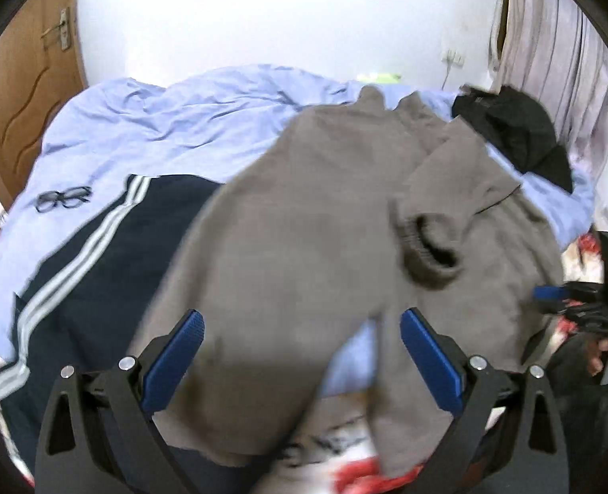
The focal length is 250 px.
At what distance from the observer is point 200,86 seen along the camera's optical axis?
0.465 m

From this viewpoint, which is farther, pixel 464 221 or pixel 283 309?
pixel 464 221

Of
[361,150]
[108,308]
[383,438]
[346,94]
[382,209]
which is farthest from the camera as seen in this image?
[346,94]

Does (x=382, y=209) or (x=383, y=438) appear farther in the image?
(x=382, y=209)

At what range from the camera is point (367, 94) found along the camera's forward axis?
50.9 centimetres

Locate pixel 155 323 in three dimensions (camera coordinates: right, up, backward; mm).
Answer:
(-114, -59, -156)

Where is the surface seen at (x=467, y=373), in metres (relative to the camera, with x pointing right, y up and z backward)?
(0.056, -0.043, -0.061)

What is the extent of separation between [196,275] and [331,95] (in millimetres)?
604

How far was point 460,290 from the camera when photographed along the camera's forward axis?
270 mm

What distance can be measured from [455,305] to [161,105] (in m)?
0.729

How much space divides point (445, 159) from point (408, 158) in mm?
77

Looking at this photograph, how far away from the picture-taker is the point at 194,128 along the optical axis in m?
0.442

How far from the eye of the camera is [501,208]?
356 millimetres

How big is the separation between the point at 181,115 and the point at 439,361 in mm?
604

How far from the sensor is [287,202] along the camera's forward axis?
0.896ft

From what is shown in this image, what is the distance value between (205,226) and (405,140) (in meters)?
0.450

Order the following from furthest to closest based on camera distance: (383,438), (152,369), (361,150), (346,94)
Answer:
(346,94) → (361,150) → (383,438) → (152,369)

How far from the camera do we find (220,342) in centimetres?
15.6

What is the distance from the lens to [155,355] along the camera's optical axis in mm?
69

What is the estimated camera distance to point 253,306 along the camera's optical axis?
17.9 centimetres

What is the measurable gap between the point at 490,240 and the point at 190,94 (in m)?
0.698

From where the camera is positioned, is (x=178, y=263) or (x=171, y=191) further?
(x=171, y=191)

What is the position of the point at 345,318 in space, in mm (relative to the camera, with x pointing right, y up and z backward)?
(34, -59, -192)
